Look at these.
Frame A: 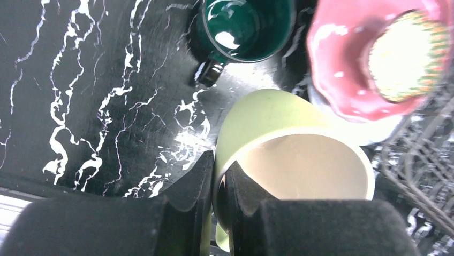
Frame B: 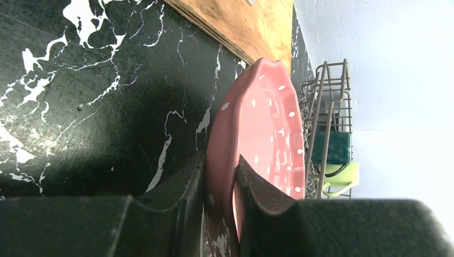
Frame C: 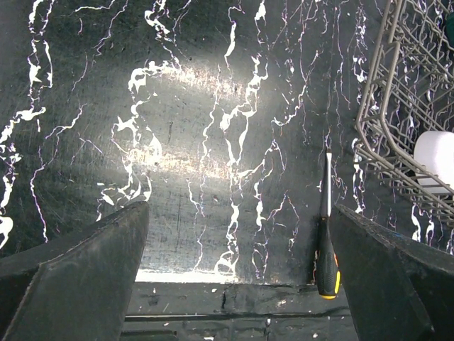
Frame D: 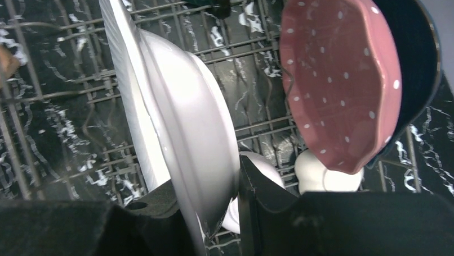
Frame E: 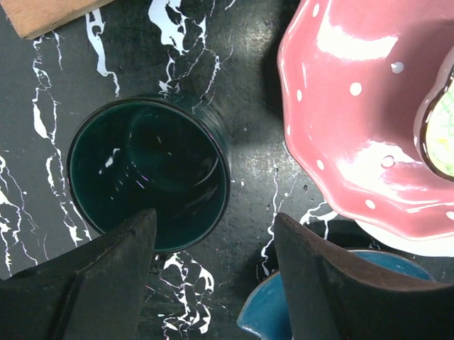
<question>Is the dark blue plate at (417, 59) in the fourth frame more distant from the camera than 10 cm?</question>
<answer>Yes</answer>
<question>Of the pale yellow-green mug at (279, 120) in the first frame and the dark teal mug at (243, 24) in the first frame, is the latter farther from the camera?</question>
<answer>Yes</answer>
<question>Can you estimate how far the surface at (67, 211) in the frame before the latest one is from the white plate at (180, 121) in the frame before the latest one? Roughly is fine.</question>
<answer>Approximately 6 cm</answer>
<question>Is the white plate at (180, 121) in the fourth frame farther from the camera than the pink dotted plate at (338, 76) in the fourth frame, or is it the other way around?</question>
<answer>The pink dotted plate</answer>
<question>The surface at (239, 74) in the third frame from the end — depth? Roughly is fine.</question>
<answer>Approximately 38 cm</answer>
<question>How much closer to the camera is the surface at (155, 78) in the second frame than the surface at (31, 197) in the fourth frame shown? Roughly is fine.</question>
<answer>16 cm</answer>
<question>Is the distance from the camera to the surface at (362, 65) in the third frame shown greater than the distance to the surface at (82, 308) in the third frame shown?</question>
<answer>Yes</answer>
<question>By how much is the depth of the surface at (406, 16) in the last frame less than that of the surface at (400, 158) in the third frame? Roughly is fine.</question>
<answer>28 cm</answer>
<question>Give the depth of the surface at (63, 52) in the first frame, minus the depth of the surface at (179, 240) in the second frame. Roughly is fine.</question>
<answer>19 cm</answer>
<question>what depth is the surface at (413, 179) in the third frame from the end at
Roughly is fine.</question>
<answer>Approximately 45 cm</answer>
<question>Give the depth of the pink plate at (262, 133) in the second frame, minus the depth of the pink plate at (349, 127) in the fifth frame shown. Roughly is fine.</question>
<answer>3 cm</answer>
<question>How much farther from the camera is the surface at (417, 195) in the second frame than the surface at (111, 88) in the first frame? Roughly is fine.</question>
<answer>41 cm</answer>
